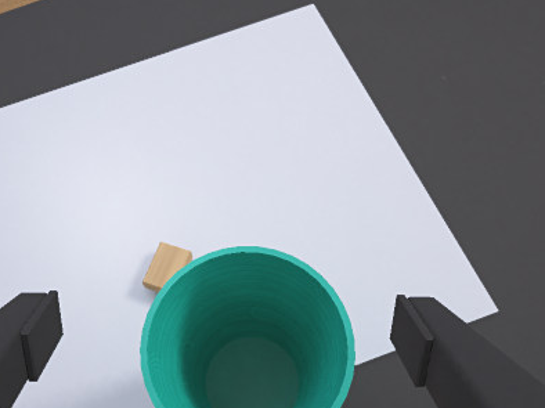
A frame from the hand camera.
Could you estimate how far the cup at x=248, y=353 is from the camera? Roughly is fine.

13 in.

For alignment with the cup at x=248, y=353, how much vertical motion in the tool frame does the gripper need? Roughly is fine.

Down by 4 in.

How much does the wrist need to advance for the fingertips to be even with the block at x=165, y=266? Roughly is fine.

7 in.

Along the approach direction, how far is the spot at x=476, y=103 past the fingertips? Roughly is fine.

11 in.

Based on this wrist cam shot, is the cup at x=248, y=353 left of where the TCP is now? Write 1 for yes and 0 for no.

0

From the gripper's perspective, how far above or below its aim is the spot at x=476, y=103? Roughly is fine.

Up by 1 in.

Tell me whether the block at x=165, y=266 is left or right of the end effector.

Left.

